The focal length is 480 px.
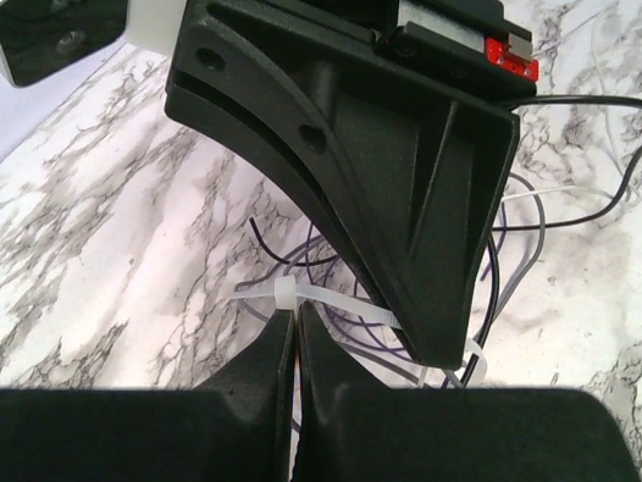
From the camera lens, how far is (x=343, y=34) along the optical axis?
0.127m

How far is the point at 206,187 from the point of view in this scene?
40.4 cm

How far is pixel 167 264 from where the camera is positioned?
1.198 ft

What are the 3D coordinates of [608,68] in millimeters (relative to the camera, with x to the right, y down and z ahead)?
(209, -125, 354)

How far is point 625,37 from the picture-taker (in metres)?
0.368

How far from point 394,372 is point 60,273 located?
0.294 m

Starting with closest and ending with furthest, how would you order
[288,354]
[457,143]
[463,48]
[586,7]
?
[288,354], [463,48], [457,143], [586,7]

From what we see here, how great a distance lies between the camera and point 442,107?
0.142 m

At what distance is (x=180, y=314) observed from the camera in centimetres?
33.3

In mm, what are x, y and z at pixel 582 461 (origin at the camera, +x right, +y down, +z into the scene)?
(17, 14, 31)

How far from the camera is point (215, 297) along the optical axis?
333 millimetres

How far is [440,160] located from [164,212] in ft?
1.011

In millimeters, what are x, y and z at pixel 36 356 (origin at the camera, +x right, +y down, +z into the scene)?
(-214, 87, 347)

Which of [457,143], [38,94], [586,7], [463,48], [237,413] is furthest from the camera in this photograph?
[38,94]

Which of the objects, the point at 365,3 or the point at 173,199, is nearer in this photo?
the point at 365,3

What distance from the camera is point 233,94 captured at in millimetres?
131

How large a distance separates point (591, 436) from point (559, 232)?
0.286 meters

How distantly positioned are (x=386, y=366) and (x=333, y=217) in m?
0.150

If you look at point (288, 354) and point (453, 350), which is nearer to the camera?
point (288, 354)

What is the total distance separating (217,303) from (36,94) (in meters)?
0.442

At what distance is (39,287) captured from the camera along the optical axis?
39.1 centimetres

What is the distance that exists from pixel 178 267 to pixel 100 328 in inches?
2.85

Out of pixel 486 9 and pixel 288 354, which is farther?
pixel 486 9
